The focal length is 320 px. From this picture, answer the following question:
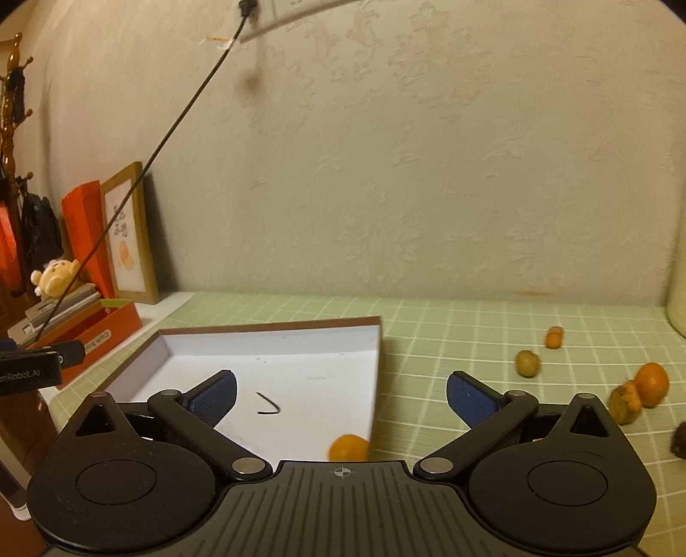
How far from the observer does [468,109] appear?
353mm

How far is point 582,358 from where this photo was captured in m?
0.276

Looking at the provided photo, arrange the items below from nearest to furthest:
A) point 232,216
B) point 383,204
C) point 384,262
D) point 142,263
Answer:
point 383,204
point 384,262
point 232,216
point 142,263

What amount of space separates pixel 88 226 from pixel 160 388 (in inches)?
26.60

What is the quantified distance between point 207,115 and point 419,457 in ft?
2.087

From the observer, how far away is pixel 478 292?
455 millimetres

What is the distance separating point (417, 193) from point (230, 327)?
1.033 ft

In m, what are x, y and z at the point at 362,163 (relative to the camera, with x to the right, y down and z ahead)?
(0.029, -0.196, 0.446)

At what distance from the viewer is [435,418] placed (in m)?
0.261

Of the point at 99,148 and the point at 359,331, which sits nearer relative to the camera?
the point at 359,331

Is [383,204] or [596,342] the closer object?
[596,342]

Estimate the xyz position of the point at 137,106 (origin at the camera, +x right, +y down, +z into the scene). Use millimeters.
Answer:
(-499, -462, 562)

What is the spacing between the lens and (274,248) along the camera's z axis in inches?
22.59

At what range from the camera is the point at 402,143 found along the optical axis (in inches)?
16.17

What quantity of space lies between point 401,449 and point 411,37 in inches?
19.43

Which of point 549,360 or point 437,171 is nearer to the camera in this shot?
point 549,360

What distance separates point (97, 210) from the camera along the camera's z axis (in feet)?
2.323

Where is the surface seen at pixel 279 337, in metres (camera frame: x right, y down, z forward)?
(-0.076, 0.051, 0.385)

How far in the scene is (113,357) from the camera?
0.455 m

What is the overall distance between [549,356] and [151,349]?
1.672 feet

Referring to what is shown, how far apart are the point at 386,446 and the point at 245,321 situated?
1.057 feet

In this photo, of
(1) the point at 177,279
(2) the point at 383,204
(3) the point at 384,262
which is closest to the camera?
(2) the point at 383,204

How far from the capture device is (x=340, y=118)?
0.427 m
